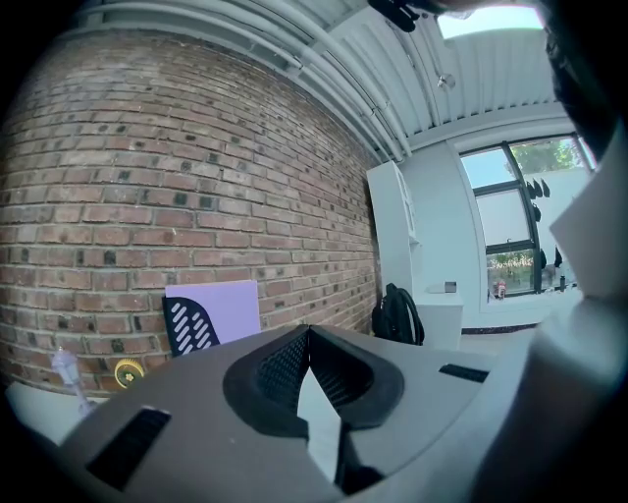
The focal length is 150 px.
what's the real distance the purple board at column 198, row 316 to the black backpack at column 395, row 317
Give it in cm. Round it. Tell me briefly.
Straight line: 88 cm.

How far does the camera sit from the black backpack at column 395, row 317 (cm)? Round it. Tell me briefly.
Looks like 72 cm.

